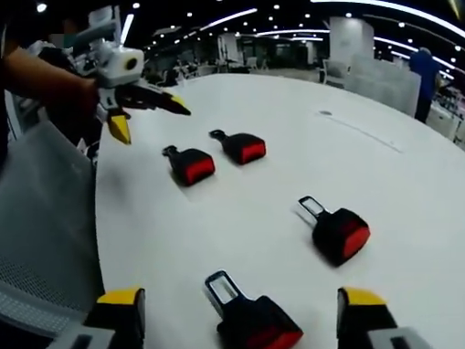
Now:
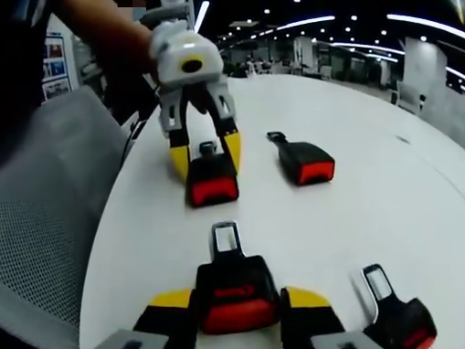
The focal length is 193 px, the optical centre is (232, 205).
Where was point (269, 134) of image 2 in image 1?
[210, 133]
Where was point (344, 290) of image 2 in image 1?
[291, 217]
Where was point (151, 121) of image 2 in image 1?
[103, 142]
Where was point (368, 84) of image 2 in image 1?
[295, 66]
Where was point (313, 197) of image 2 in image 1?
[254, 169]
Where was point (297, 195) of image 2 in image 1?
[242, 171]
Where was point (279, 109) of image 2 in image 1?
[213, 110]
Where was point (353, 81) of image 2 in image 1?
[280, 67]
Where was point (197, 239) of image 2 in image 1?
[182, 214]
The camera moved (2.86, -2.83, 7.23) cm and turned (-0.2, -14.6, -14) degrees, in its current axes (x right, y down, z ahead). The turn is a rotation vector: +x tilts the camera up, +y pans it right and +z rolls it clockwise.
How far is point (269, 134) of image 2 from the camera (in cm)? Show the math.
Same point in image 1: (210, 133)
Lens distortion: too large to triangulate
Estimated depth ≈ 31.0 cm
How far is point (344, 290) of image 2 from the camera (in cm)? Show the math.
Same point in image 1: (291, 217)
Lens distortion: too large to triangulate
Estimated depth ≈ 11.5 cm
